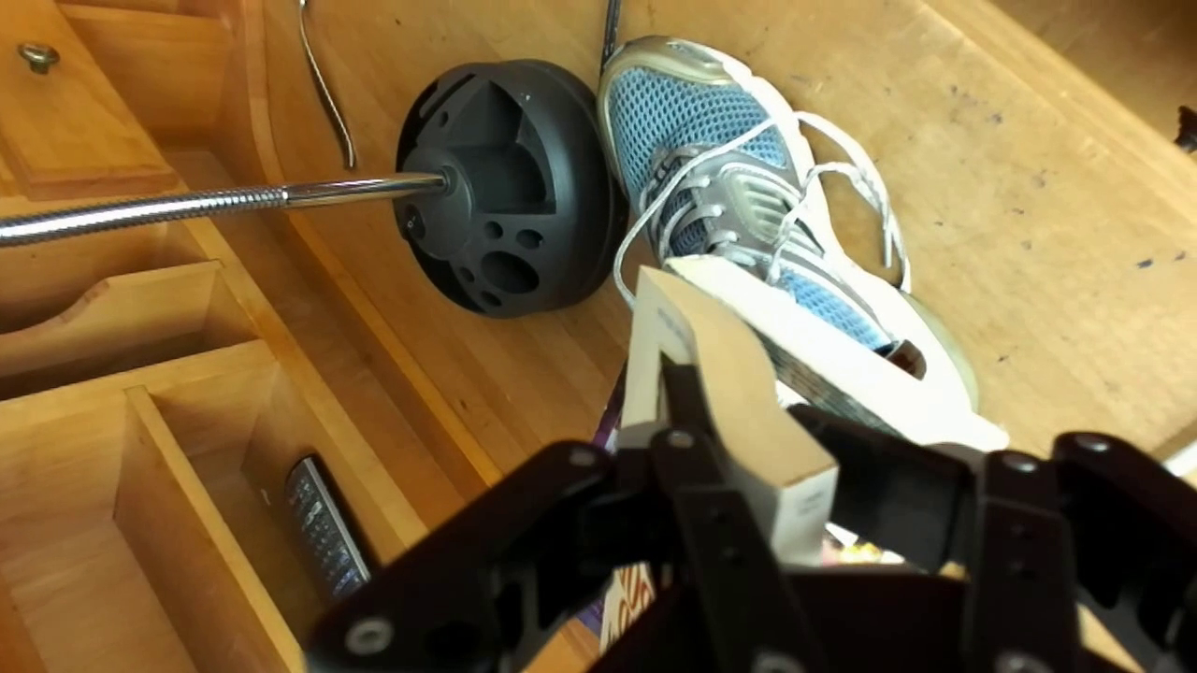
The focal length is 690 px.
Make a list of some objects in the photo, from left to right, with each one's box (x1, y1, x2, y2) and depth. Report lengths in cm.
black desk lamp: [0, 61, 627, 317]; 41.9 cm
blue white running shoe: [598, 36, 976, 408]; 31.9 cm

